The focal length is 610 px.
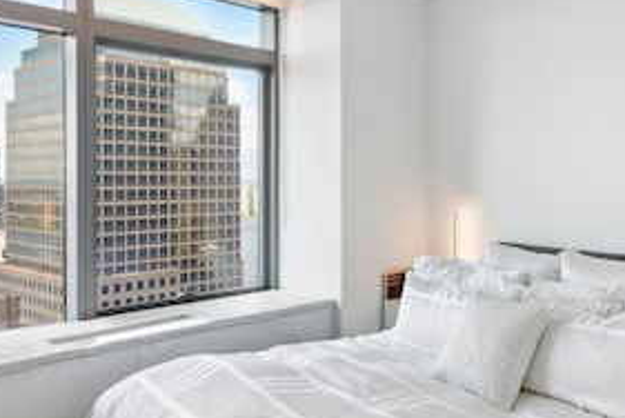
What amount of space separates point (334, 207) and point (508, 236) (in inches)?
44.4

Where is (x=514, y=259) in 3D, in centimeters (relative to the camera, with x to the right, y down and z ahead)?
(115, 28, 330)

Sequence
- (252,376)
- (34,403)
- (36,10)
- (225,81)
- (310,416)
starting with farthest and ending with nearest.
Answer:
(225,81) → (36,10) → (34,403) → (252,376) → (310,416)

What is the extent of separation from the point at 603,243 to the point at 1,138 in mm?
3290

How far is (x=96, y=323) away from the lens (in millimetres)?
3566

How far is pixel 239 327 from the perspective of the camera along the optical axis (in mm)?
3585

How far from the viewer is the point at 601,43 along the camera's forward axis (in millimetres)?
3165

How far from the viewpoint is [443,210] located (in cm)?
420

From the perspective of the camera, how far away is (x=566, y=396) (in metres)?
2.10

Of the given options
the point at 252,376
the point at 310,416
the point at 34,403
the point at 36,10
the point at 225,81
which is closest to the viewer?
the point at 310,416

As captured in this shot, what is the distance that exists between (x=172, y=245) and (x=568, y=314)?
103 inches

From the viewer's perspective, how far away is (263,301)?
4053 millimetres

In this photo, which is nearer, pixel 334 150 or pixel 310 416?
pixel 310 416

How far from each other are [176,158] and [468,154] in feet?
6.26

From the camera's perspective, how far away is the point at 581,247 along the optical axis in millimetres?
3294

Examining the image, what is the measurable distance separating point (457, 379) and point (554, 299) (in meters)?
0.71

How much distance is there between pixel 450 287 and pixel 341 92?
1.61 meters

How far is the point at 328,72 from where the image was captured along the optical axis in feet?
13.2

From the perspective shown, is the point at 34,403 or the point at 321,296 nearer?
the point at 34,403

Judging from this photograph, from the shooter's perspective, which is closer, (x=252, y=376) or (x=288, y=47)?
(x=252, y=376)

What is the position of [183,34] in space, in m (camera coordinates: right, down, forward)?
(-0.78, -1.11, 4.02)

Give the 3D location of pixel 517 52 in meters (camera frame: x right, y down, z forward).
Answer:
(1.30, -0.99, 3.65)

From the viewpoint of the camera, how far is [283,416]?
2121mm
